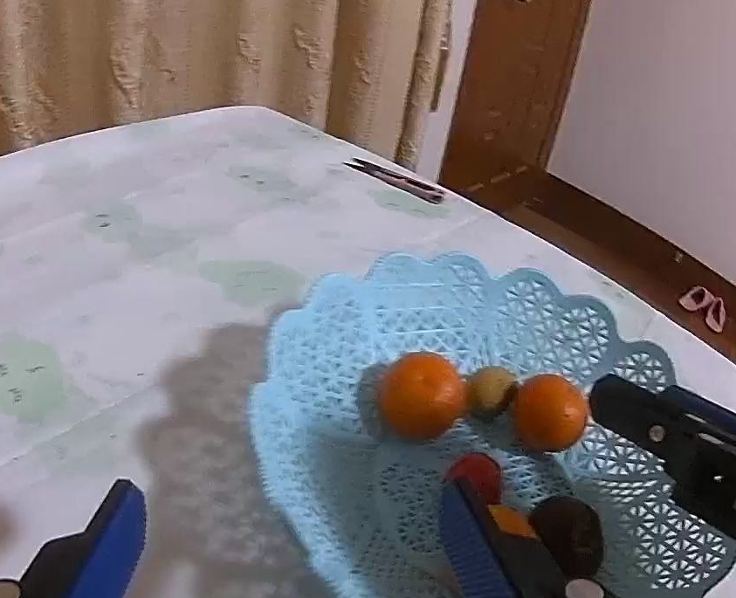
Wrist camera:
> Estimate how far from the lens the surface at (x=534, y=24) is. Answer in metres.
1.706
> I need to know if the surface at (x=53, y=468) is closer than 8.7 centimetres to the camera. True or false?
False
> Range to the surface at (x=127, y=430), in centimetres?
21.9
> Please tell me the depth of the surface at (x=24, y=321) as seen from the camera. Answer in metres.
0.261
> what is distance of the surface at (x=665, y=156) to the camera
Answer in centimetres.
207.2
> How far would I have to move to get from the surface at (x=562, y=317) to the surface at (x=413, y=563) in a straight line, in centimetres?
15.6
